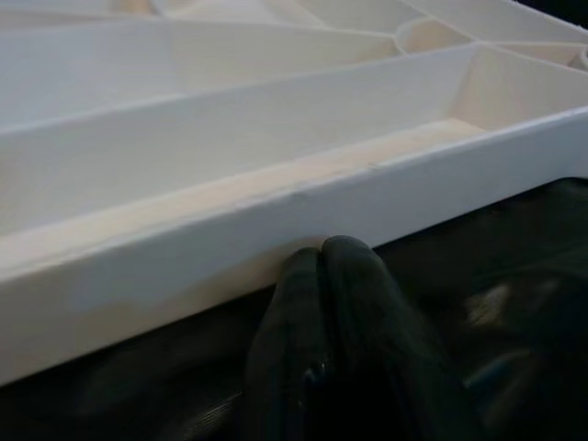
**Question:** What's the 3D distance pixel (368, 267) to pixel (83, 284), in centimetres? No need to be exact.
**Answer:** 5

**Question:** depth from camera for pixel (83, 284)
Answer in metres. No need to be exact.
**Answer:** 0.07

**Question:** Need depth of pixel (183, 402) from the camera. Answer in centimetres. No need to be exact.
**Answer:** 8

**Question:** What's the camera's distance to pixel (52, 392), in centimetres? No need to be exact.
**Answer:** 8

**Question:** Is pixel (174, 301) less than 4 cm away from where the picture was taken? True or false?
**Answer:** False.

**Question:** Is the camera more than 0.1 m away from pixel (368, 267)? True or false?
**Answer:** False.

